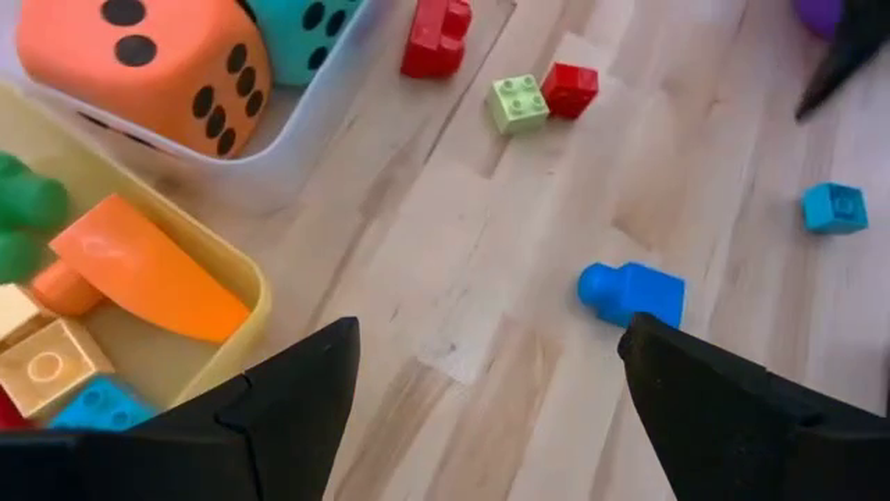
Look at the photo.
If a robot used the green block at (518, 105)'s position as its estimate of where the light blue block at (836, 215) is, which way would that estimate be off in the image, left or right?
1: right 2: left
2

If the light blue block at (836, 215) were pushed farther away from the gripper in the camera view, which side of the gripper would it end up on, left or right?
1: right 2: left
1

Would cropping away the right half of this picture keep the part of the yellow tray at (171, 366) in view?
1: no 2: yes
2

